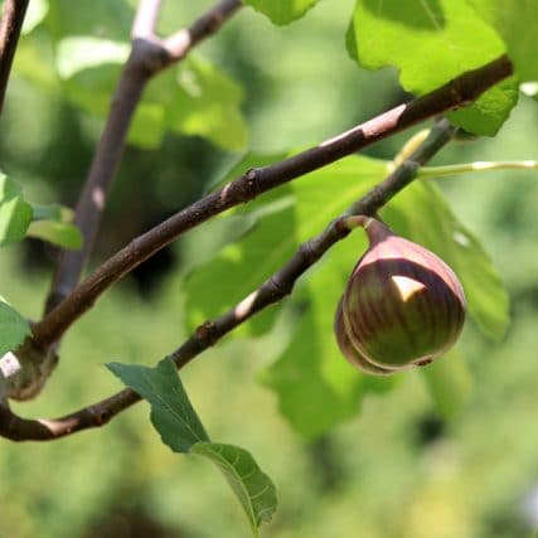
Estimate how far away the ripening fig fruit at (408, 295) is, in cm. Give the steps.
Edges: (375, 217), (375, 374)
Physical size ≈ 4.8 cm
Size in pixels = 374 - 217 = 157 px
Focal length ≈ 3690 px
Depth = focal length · physical size / size in pixels = 3690 · 4.8 / 157 = 112.8 cm
